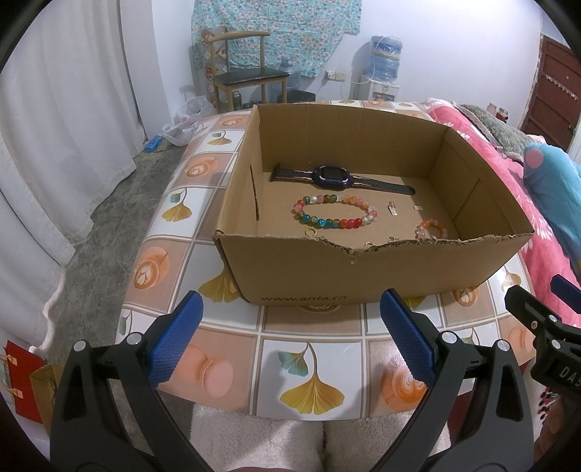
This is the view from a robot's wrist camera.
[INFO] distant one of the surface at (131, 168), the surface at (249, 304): the surface at (131, 168)
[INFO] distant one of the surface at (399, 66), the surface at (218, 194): the surface at (399, 66)
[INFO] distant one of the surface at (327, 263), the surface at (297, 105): the surface at (297, 105)
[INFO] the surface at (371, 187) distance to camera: 0.310 m
